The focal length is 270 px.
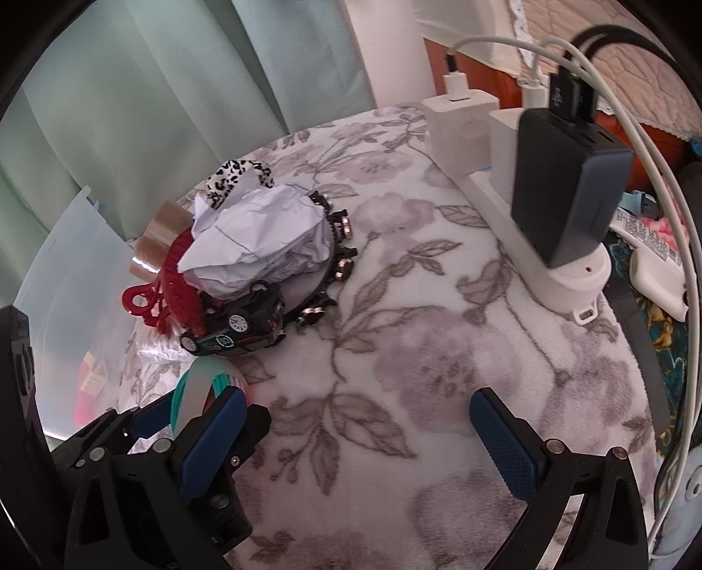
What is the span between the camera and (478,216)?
0.16 meters

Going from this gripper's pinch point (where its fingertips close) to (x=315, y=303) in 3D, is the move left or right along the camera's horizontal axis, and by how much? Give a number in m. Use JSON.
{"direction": "left", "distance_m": 0.025}

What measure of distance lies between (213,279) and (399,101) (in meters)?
0.36

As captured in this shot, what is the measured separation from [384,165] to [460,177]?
0.09 meters

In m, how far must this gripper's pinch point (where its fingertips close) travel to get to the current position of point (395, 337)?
0.03

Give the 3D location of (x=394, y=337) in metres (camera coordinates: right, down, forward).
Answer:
(0.020, 0.015, 0.139)

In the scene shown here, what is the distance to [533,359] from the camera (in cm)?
10.9

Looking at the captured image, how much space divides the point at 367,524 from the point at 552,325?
133 mm

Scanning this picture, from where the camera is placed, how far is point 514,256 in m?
0.13

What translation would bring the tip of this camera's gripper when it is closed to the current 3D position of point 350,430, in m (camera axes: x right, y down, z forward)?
(-0.003, 0.023, -0.008)

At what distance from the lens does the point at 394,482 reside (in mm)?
103

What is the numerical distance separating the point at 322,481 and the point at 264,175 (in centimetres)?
22.1

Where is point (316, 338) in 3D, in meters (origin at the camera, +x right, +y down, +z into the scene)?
(-0.023, 0.017, 0.154)

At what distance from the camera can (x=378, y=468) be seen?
0.11 meters

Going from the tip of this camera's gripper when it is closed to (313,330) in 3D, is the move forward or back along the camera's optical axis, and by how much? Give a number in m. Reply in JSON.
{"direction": "forward", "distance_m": 0.029}

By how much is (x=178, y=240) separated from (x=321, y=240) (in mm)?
110

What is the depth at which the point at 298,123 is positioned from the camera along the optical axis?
12.06 inches

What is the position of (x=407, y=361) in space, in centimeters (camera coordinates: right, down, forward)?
(2.6, 2.6, 13.1)

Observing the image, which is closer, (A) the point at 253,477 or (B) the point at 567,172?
(B) the point at 567,172

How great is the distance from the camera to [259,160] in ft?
1.07

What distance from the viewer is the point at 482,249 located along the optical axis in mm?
148

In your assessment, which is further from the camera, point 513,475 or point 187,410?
point 187,410

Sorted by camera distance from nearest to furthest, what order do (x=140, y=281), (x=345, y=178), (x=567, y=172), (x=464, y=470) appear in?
(x=567, y=172), (x=464, y=470), (x=345, y=178), (x=140, y=281)

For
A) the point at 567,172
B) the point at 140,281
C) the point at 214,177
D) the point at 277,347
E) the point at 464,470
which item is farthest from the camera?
the point at 140,281

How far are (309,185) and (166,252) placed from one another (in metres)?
0.15

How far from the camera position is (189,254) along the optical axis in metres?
0.13

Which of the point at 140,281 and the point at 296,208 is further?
the point at 140,281
